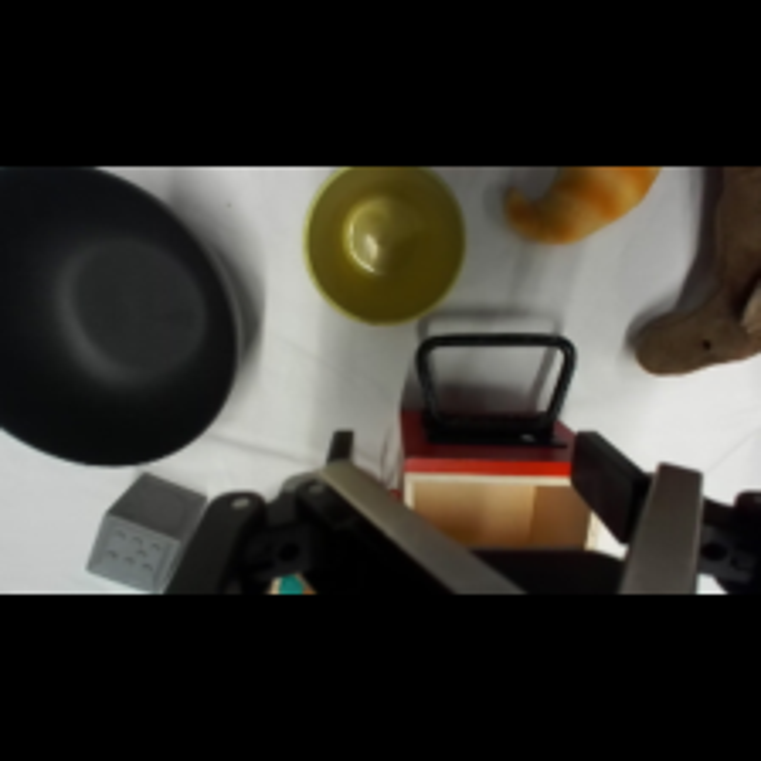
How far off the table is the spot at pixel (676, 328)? Its height is 0.9 inches.
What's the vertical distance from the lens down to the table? The camera is at 11.6 inches.
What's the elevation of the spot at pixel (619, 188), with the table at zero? Its height is 1.1 inches.
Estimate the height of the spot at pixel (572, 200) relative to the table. Its height is 0.9 inches.
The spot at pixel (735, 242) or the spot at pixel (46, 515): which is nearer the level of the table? It's the spot at pixel (46, 515).
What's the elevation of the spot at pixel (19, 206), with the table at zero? It's 1.3 inches up.
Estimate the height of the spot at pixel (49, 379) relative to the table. Its height is 0.9 inches.
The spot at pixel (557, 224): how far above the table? It's 0.7 inches up.
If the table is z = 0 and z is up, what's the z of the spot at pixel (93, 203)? It's 0.8 inches up.
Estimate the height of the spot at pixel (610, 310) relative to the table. Its height is 0.0 inches.
